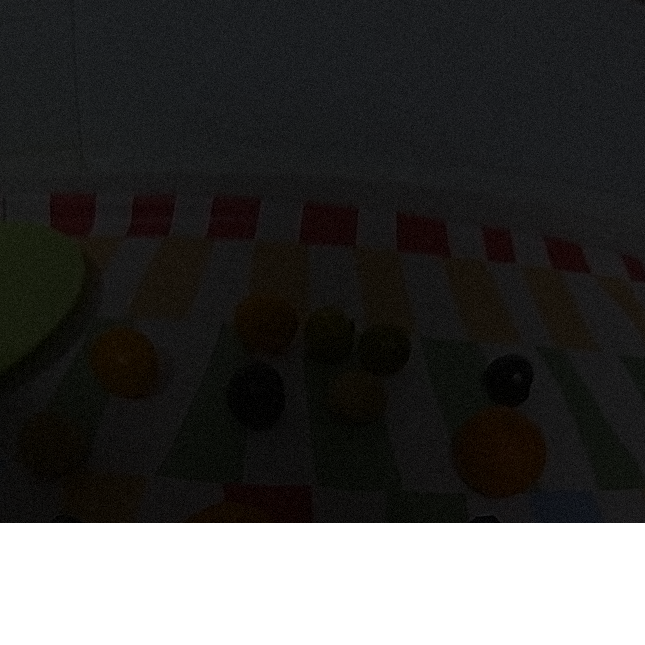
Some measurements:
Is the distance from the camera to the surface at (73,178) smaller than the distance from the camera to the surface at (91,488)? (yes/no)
no
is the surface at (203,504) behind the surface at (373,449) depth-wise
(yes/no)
no
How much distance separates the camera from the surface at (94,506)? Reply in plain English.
The surface at (94,506) has a depth from the camera of 18.6cm.
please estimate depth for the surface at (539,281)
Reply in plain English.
The distance between the lens and the surface at (539,281) is 40.2cm.
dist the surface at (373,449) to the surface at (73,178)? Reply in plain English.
The distance separating the surface at (373,449) and the surface at (73,178) is roughly 32.6cm.
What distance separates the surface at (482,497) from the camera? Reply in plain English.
The z-distance from the camera to the surface at (482,497) is 21.5cm.
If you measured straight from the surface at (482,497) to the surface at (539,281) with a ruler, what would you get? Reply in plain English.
As the crow flies, the surface at (482,497) to the surface at (539,281) is 23.1cm.
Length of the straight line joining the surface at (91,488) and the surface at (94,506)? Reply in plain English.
The surface at (91,488) and the surface at (94,506) are 1.0cm apart.
